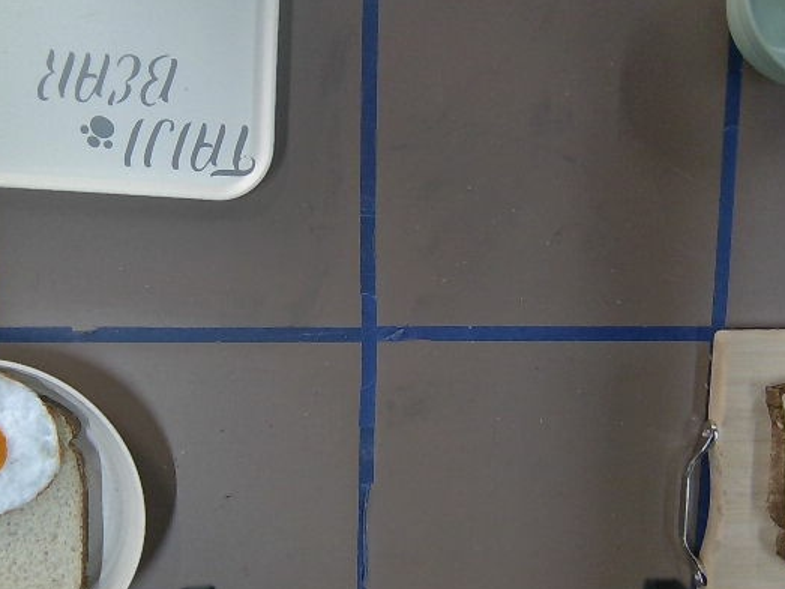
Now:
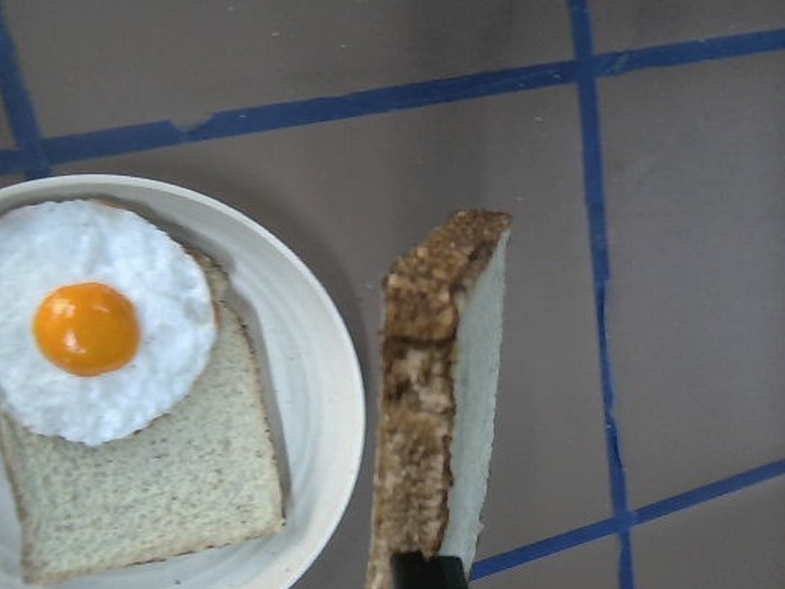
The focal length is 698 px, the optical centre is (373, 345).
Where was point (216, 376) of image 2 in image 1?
[57, 491]
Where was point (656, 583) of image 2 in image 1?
out of view
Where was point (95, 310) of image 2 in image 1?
out of view
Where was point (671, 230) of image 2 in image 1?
[429, 458]
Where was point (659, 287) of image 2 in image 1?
[414, 499]
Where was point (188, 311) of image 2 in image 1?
[43, 448]
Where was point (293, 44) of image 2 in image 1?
[157, 292]
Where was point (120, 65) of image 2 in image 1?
[46, 290]
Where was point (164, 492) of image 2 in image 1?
[9, 557]
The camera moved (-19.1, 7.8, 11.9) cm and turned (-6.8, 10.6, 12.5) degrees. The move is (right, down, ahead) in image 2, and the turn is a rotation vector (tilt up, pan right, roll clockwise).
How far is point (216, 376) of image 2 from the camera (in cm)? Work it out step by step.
Match in image 1: (57, 491)
Lens distortion: small
Corrected for the turn = (57, 491) rotated by (6.8, -10.6, -12.5) degrees = (-68, 502)
Disparity in x = -68 - 216 = -284 px
Pixels from centre = -68 - 373 = -441 px
Depth = (focal length * move right - pixels from centre * move ahead) / disparity = (698 * (-19.1) - (-441) * 11.9) / (-284) = (-13331.8 - (-5247.9)) / (-284) = -8083.9 / (-284) = 28.5 cm
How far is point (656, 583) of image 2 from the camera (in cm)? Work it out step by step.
Match in image 1: out of view, so can't triangulate
Depth by eye ≈ 40.1 cm
